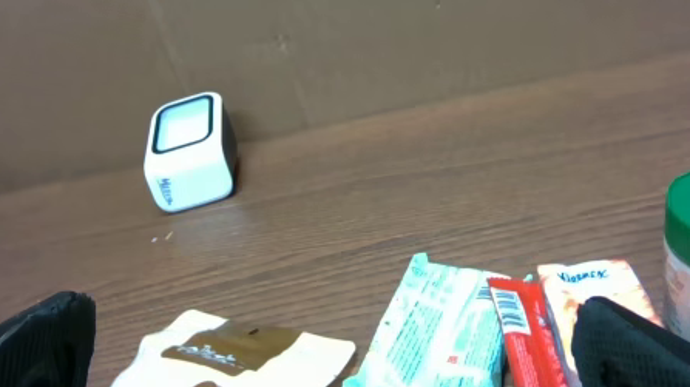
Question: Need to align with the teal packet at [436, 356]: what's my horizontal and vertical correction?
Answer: 5.3 centimetres right, 15.0 centimetres down.

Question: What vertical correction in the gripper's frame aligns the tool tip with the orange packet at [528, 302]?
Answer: 13.6 centimetres down.

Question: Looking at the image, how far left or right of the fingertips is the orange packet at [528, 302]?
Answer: 11.0 centimetres right.

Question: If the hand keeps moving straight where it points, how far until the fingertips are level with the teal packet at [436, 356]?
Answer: About 12.5 centimetres.

